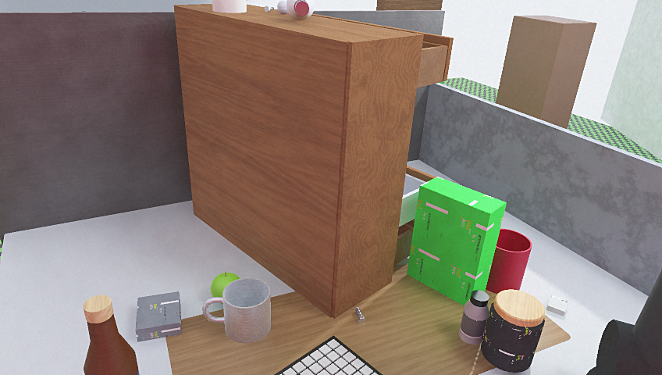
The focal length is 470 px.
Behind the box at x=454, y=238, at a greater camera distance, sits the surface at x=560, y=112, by 1770 mm.
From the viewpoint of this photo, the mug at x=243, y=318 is 782 mm away.
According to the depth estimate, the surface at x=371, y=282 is 920 mm from the camera.
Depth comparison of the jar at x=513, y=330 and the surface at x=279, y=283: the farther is the surface at x=279, y=283.
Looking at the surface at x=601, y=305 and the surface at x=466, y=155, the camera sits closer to the surface at x=601, y=305.
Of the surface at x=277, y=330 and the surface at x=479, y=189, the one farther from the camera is the surface at x=479, y=189.
